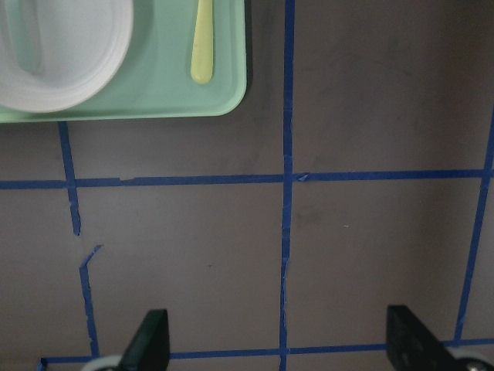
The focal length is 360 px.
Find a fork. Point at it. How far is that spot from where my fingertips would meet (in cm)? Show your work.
Where the fingertips would meet: at (275, 316), depth ≈ 16.0 cm
Fork: at (204, 42), depth ≈ 35.8 cm
Ahead = object depth - fingertip depth = 35.8 - 16.0 = 19.8 cm
Right of the fingertips ≈ -5.6 cm
Down from the fingertips ≈ -20.2 cm
Distance = √(ahead² + right² + down²) = √(19.8² + (-5.6)² + (-20.2)²) = 28.8 cm
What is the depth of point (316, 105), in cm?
38.8
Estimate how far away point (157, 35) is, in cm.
36.1
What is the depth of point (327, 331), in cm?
46.8
